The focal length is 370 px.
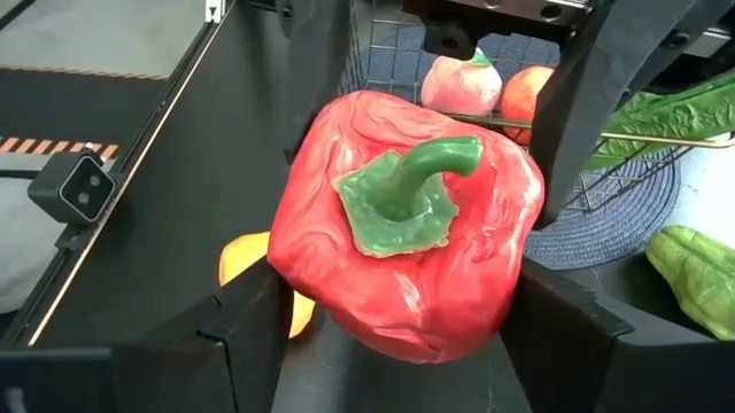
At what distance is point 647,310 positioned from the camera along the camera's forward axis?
0.299 meters

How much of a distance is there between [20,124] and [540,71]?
5.952 ft

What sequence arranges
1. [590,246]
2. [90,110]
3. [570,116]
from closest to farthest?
[570,116] < [590,246] < [90,110]

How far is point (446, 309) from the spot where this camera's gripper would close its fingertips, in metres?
0.026

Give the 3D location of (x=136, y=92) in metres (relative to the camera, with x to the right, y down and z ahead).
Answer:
(-0.934, -0.458, 1.520)

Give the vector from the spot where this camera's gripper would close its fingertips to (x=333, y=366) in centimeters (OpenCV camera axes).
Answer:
(-3.2, 9.8, 15.7)

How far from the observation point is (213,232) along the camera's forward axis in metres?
0.322

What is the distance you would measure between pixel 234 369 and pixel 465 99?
1.092ft

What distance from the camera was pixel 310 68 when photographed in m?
0.111

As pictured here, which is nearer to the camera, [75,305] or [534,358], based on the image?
[534,358]

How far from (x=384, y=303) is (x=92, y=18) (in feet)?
7.837

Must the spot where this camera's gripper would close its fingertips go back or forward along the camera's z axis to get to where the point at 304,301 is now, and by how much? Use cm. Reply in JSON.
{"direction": "forward", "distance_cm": 13.3}

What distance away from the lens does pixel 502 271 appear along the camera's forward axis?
86 millimetres

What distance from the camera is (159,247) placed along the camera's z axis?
312 mm

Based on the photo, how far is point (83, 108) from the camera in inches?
57.53

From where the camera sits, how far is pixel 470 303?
0.280 ft

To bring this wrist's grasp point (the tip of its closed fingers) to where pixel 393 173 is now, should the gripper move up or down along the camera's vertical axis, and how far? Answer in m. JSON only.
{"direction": "up", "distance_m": 0.025}

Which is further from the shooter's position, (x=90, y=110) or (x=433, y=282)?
(x=90, y=110)

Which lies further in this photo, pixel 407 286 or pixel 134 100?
pixel 134 100

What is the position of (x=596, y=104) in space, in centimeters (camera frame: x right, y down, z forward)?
(6.4, -2.7, 10.2)

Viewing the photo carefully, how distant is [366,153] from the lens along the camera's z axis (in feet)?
0.331

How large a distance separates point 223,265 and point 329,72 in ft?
0.537

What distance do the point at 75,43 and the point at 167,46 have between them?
0.433 metres

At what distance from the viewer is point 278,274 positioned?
0.087 m

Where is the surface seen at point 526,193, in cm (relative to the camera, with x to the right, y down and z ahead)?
(4.0, -0.3, 9.0)

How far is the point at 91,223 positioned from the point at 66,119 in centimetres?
147.9

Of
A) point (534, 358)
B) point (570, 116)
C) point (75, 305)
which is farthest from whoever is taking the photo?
point (75, 305)
